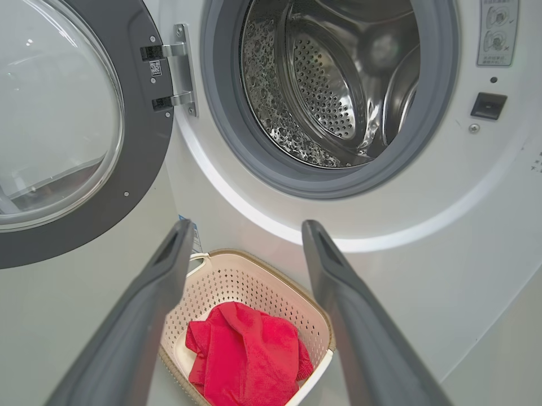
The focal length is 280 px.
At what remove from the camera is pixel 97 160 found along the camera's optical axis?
37.1 cm

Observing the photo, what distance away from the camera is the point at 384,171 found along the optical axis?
13.61 inches

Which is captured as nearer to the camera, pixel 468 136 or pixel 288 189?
pixel 468 136

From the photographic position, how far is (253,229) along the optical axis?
1.645 ft

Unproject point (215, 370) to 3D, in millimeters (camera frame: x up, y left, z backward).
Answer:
(-258, 85, -405)

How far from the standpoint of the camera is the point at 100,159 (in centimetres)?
37.3

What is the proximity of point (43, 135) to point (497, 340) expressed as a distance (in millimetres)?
848

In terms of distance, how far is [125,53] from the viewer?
1.187ft

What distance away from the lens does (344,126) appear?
72.7 centimetres

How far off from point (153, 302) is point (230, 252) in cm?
48.1

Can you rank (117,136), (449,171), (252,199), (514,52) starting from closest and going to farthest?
(514,52) < (449,171) < (117,136) < (252,199)

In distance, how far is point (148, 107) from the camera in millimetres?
408

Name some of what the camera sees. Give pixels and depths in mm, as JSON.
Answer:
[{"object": "clothes", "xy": [248, 352], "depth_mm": 386}, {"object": "basket", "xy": [237, 276], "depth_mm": 563}]

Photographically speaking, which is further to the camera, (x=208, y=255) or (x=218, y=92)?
(x=208, y=255)

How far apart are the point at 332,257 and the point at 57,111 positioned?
37.6cm

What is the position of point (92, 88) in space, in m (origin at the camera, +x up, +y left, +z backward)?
(0.146, 0.226, -0.336)

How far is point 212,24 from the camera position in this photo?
381mm

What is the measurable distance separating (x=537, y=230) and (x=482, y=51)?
6.68 inches
